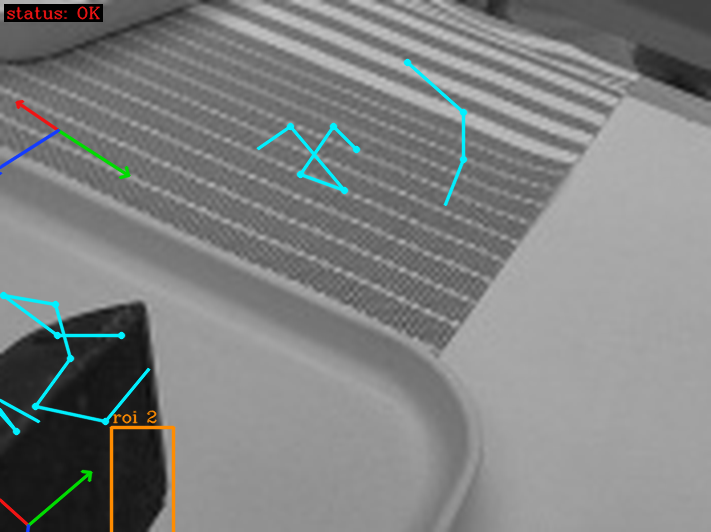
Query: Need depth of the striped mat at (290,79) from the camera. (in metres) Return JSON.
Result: {"estimate_m": 0.34}
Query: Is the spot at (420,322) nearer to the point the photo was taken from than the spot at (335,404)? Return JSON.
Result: {"estimate": false}
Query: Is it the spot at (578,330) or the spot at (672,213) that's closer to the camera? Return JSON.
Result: {"estimate": "spot at (578,330)"}
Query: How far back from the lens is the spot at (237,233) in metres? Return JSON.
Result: {"estimate_m": 0.25}
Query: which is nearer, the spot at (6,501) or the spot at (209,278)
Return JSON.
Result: {"estimate": "spot at (6,501)"}
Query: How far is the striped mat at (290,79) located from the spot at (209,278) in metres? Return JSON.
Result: {"estimate_m": 0.14}
